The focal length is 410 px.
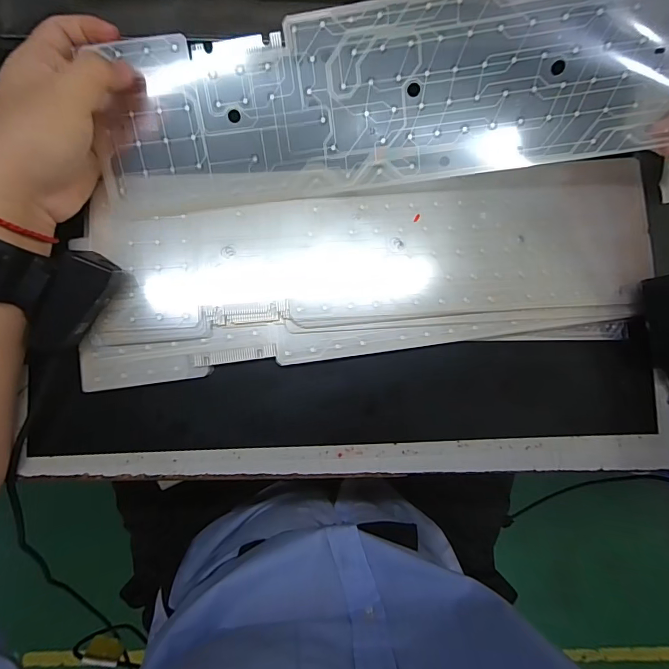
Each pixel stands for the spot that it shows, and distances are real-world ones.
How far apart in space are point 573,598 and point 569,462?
120.9cm

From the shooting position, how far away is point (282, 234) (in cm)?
30.1

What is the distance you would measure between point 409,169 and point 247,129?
0.12 meters

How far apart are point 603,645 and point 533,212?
1419mm

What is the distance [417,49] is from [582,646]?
158.4cm

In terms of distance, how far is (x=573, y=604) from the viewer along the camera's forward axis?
121.2 cm

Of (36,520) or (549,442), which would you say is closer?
(549,442)

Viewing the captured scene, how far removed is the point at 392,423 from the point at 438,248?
13.6 centimetres

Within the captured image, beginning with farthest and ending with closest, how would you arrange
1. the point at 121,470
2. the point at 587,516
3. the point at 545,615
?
the point at 545,615 > the point at 587,516 > the point at 121,470

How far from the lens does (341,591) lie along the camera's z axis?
35.5cm

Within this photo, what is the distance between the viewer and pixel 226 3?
1.063 ft

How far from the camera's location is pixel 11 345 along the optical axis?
0.875 feet

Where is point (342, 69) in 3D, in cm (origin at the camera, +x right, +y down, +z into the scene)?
(0.5, -17.9, 27.1)

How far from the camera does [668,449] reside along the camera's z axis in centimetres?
33.1

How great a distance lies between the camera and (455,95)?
274mm

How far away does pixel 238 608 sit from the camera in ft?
1.15

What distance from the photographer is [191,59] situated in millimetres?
270

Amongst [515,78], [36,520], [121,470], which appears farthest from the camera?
[36,520]

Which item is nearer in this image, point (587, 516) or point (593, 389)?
point (593, 389)

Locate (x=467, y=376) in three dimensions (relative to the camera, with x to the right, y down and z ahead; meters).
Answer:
(0.104, 0.032, 0.323)

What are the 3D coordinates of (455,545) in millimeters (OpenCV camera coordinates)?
(148, 259, 515)

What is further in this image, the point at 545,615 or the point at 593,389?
the point at 545,615

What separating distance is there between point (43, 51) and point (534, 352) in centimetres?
40.2
